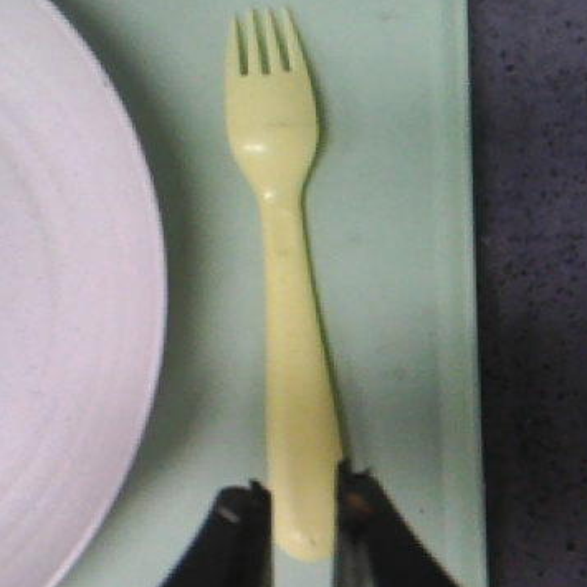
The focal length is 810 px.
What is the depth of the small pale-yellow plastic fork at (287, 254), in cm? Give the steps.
Real size ~ 15.9 cm
Opposite edges: (259, 14), (323, 558)
Size in the image = sqrt((323 - 259)**2 + (558 - 14)**2) = 548 px
Distance from the camera = focal length * real size / size in the image = 810 * 15.9 / 548 = 23.5 cm
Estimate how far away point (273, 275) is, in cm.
23.3
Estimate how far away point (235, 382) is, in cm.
23.5
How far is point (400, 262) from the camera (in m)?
0.23
